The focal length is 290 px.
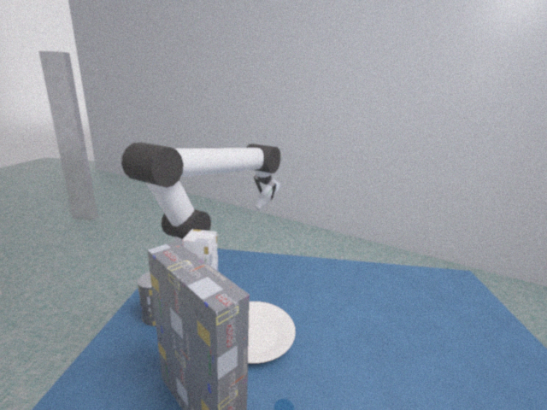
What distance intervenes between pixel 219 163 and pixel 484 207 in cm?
229.1

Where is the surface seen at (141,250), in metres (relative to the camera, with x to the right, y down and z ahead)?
(-1.103, 0.382, 2.446)

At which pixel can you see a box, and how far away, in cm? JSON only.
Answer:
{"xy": [199, 330], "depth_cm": 40.9}

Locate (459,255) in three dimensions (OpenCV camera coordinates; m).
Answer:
(1.572, 0.430, 2.476)

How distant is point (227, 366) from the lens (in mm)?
407

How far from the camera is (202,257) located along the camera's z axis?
774mm

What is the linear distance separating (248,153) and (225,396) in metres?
0.759

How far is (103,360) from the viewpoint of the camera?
63.0cm

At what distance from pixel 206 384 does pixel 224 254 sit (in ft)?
2.128

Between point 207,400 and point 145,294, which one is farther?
point 145,294

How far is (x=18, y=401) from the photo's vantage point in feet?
4.048

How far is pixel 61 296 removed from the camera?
186.3 centimetres

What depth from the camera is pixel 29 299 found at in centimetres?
182.6

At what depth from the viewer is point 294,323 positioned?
76.3cm

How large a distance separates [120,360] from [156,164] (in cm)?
44.4

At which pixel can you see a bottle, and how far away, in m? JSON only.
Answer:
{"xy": [266, 196], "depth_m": 1.335}

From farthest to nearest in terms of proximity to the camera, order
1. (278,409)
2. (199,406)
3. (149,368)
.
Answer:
(149,368)
(199,406)
(278,409)

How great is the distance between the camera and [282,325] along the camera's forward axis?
0.737m

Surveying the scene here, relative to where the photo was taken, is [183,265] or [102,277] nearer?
[183,265]
